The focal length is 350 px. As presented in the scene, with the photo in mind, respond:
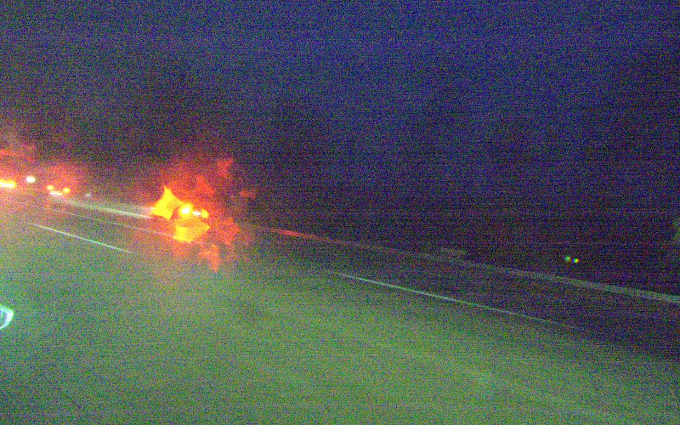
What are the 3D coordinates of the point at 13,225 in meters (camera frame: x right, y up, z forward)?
(-10.51, -0.11, 11.19)

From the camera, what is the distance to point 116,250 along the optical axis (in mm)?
9192

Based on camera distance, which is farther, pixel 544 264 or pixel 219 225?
pixel 219 225

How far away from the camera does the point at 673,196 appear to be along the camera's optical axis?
78.6ft

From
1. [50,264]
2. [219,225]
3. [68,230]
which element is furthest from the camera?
[219,225]

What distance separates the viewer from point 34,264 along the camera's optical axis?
6.34 meters

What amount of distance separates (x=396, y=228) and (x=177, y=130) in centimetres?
3079

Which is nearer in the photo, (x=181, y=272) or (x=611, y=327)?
(x=181, y=272)

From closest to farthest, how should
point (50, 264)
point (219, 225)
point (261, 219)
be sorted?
point (50, 264) < point (219, 225) < point (261, 219)

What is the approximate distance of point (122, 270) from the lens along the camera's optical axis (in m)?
6.79

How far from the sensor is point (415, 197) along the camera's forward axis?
45506mm

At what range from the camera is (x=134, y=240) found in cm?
1175

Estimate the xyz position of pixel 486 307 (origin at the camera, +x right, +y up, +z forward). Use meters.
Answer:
(3.37, -1.93, 8.15)

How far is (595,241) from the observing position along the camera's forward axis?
96.3 ft

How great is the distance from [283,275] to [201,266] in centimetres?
198

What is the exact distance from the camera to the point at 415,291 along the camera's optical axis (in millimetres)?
9167

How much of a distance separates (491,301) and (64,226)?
1483 cm

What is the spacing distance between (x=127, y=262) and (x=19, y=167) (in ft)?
267

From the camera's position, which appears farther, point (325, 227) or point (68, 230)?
point (325, 227)

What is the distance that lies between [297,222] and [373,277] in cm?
2696

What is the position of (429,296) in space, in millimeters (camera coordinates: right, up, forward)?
(2215, -1815, 8840)

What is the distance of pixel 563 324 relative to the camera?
7478 mm

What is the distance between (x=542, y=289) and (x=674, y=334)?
949cm
